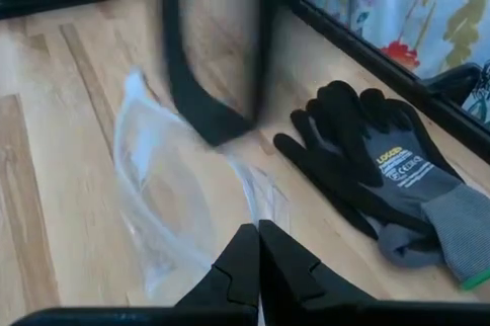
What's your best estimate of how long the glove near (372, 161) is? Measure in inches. 8.4 inches
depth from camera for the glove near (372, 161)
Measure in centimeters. 30.9 centimeters
